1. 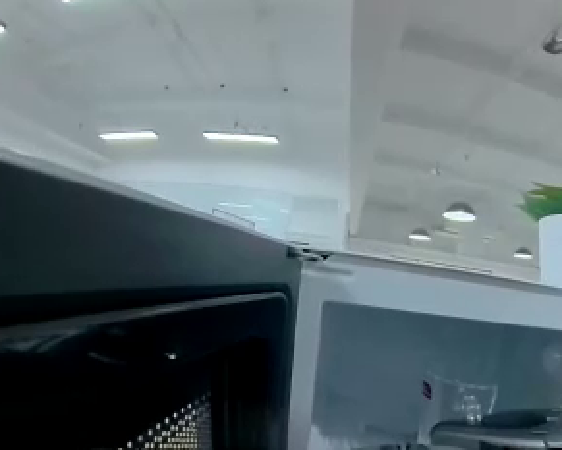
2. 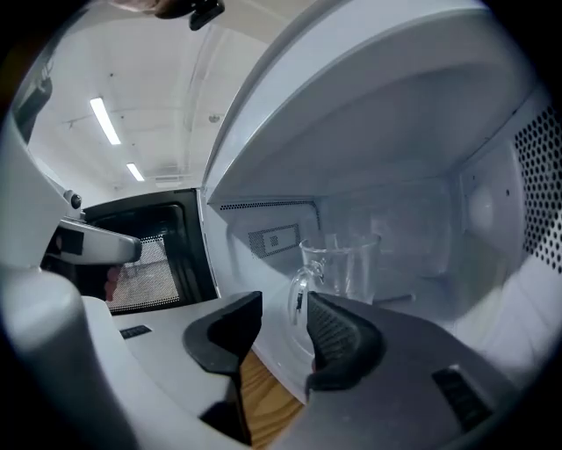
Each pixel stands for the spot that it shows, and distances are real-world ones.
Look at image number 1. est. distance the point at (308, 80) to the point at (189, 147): 2.91 metres.
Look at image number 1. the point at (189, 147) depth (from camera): 6.51 metres.
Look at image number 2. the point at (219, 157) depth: 0.10 metres.
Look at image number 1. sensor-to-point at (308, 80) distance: 4.72 metres.
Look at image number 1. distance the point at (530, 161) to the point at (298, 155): 4.67 metres.
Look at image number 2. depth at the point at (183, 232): 0.17 metres.
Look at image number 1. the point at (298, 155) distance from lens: 6.44 metres.
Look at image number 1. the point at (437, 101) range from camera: 4.04 metres.
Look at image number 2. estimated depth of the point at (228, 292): 0.20 metres.
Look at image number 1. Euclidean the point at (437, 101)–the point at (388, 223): 4.16 metres.
